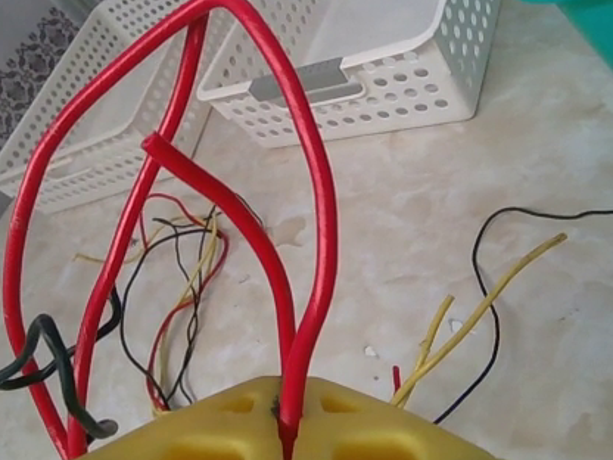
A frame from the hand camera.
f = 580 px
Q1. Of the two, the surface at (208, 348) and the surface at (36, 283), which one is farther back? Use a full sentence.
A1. Comparing the surface at (208, 348) with the surface at (36, 283), the object at greater depth is the surface at (36, 283).

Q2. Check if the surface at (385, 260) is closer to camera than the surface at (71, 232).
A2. yes

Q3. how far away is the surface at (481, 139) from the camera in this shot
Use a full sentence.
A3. The z-distance from the camera to the surface at (481, 139) is 14.8 inches.

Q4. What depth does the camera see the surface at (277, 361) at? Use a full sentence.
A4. Seen from the camera, the surface at (277, 361) lies at a depth of 14.4 inches.

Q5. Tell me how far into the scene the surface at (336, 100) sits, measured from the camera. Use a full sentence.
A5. The depth at the surface at (336, 100) is 15.9 inches.

